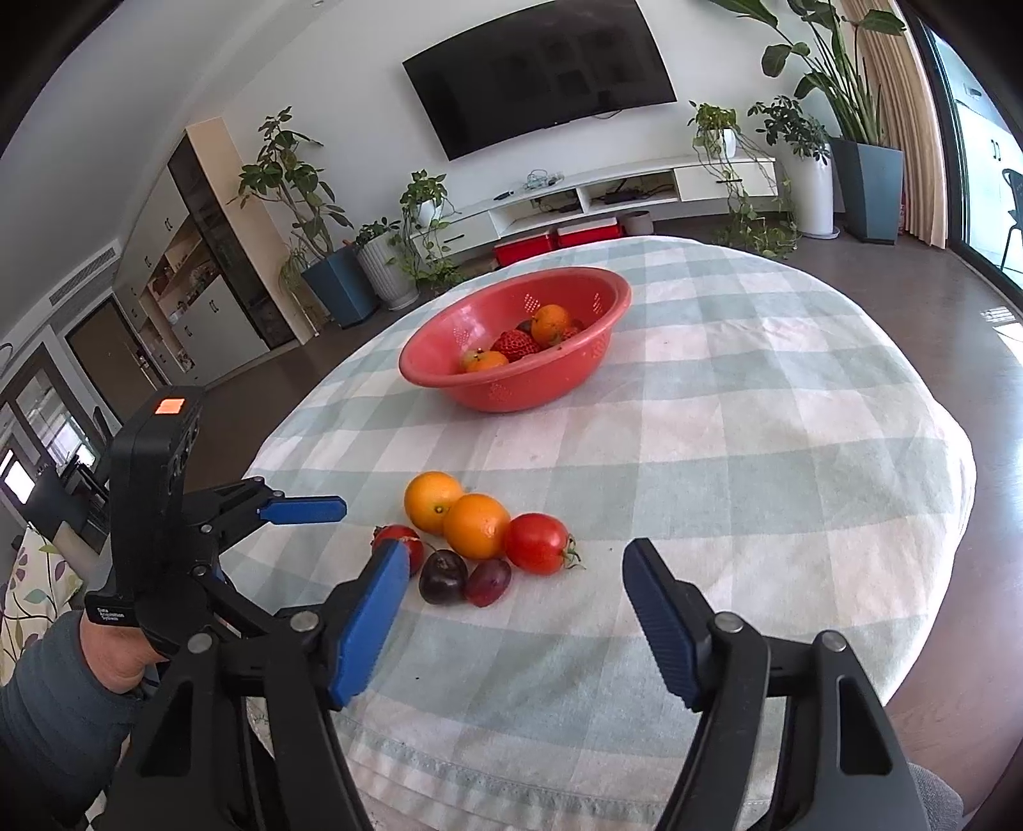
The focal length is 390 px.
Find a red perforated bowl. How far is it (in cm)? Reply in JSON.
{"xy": [594, 295], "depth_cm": 32.9}
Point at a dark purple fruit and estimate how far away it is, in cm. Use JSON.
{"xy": [445, 573], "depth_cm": 18.9}
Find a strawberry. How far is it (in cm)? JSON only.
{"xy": [513, 344], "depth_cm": 33.3}
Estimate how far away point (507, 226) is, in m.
2.01
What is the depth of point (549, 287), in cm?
36.4
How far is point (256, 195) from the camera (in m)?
1.99
